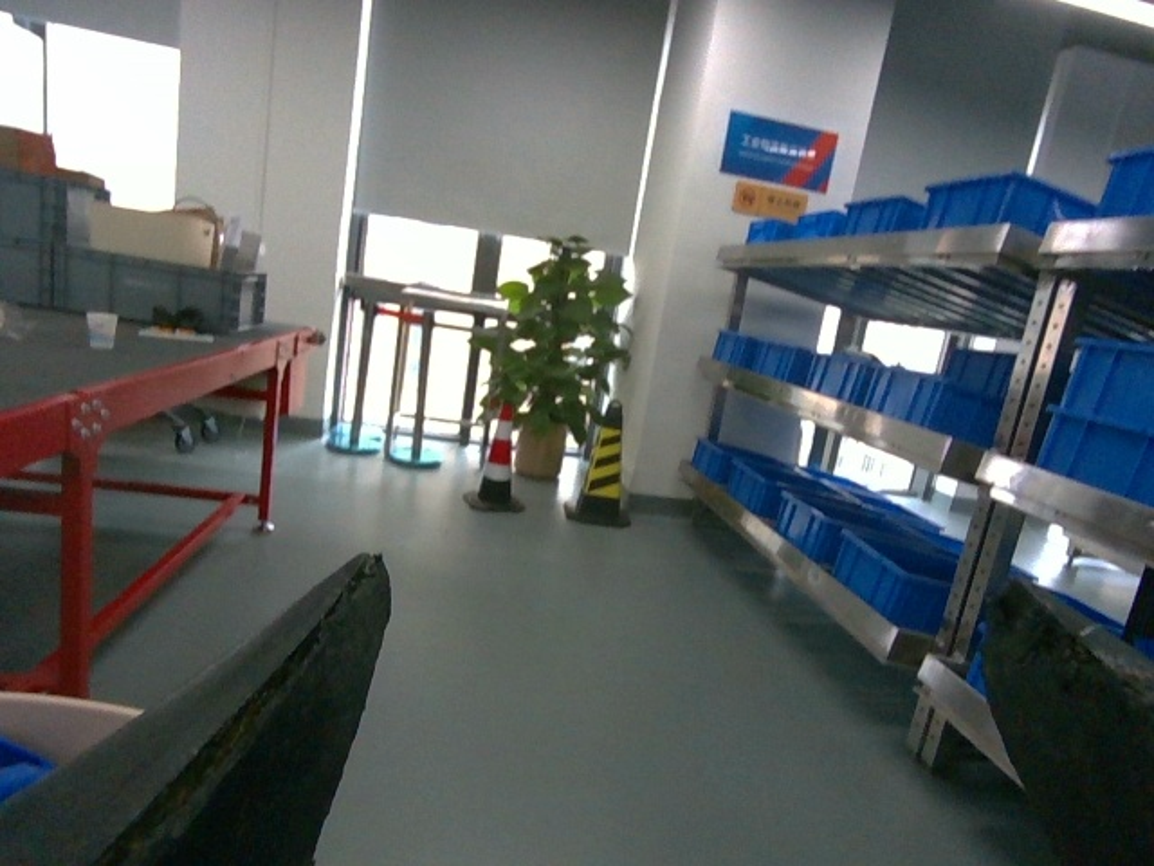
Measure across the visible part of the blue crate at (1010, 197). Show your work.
Physical span ≈ 12.6 cm
Opposite edges: (1010, 223), (1012, 172)
Span in pixels = √((1012 − 1010)² + (223 − 172)²) = 51 px
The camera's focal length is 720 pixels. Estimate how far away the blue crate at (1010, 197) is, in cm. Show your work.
Depth = focal length × physical span / span in pixels = 720 × 12.6 / 51 = 177.9 cm
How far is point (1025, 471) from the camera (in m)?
1.67
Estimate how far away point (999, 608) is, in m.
0.10
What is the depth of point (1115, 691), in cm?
7.7
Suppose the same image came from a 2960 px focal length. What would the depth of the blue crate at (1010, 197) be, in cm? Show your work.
Depth = focal length × physical span / span in pixels = 2960 × 12.6 / 51 = 731.3 cm
